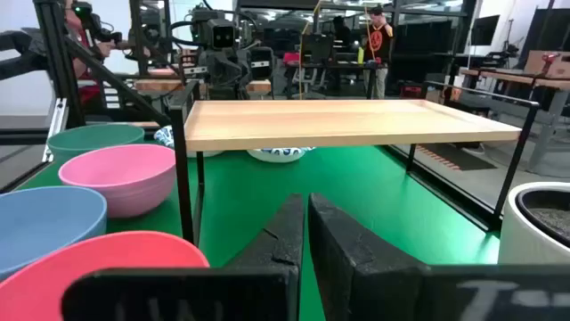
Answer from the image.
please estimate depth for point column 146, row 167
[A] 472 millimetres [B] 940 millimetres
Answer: A
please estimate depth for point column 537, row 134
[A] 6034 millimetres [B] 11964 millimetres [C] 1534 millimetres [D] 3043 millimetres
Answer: D
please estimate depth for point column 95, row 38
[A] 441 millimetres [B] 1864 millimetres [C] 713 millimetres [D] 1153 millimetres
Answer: B
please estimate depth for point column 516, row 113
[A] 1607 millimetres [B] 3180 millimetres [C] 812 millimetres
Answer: B
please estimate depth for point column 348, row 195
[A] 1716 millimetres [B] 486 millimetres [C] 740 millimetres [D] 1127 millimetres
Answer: B
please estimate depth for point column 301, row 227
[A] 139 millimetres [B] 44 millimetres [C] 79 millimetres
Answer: C
